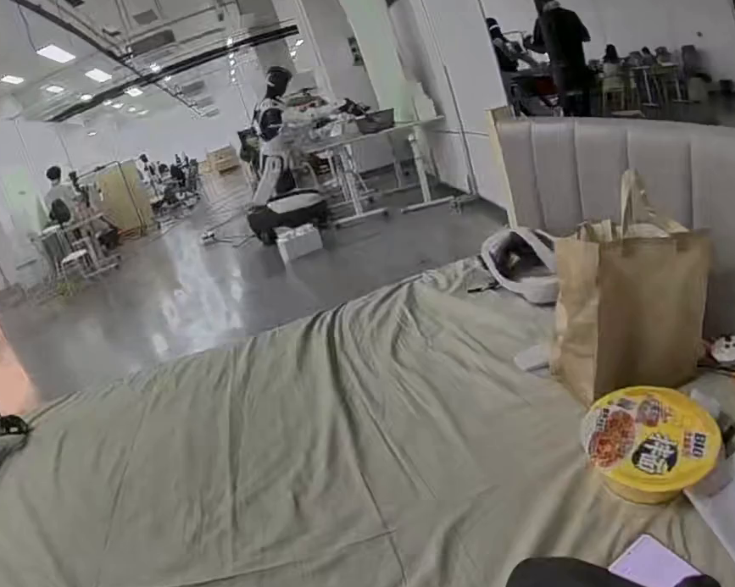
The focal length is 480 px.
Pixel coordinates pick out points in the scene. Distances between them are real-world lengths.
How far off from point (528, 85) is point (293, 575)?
13.230 ft

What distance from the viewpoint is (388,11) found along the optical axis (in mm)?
3927

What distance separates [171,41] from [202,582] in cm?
748.2

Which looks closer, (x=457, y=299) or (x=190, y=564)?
(x=190, y=564)

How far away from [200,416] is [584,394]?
0.698 metres

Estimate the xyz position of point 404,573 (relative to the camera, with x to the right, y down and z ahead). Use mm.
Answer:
(58, 311, 492)

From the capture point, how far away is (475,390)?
0.792m

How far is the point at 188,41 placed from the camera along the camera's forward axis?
6.284m

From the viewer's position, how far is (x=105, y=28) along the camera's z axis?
5.835 meters

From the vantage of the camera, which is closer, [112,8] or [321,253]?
[321,253]

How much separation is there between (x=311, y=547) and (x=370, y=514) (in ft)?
0.291

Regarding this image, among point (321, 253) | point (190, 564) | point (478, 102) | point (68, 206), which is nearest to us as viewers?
point (190, 564)

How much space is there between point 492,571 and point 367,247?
3043 mm

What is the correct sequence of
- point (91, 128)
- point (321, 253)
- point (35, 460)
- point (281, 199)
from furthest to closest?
point (91, 128) → point (281, 199) → point (321, 253) → point (35, 460)

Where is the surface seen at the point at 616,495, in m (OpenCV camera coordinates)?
(0.322, 0.231, 0.526)

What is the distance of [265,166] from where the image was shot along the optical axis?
412.4cm

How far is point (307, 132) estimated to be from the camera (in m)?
4.165

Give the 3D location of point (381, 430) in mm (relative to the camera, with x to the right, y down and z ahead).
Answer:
(28, 214, 748)

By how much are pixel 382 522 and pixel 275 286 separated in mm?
2734

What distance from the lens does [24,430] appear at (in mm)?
975

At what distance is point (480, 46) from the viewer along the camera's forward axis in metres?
2.677

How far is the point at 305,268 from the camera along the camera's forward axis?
11.128ft

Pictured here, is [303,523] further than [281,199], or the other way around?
[281,199]
